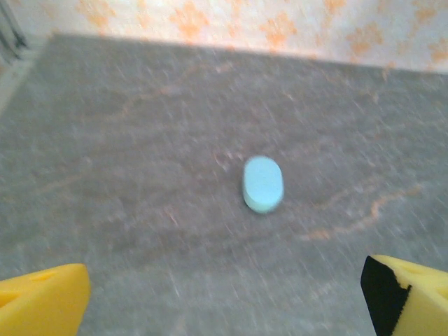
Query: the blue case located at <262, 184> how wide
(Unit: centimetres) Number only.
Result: 4.3
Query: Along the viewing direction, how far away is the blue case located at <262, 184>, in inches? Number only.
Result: 11.2
